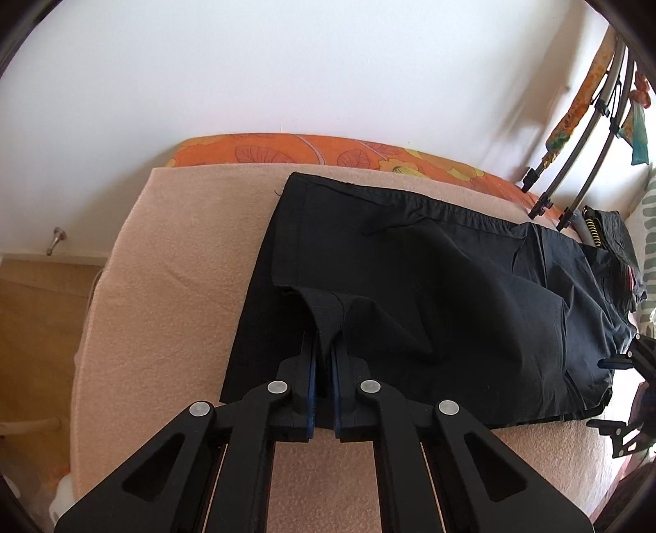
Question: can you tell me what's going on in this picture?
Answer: a black gripper is at the edge of a piece of black fabric that looks like clothing, laid out on a peach-coloured cloth next to a white wall.

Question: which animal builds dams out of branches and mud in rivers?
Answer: the beaver

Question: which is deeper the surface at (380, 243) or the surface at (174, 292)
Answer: surface at (380, 243)

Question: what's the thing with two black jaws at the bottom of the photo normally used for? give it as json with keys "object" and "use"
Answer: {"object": "gripper", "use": "grasping and holding things"}

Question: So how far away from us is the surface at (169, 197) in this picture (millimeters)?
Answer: 229

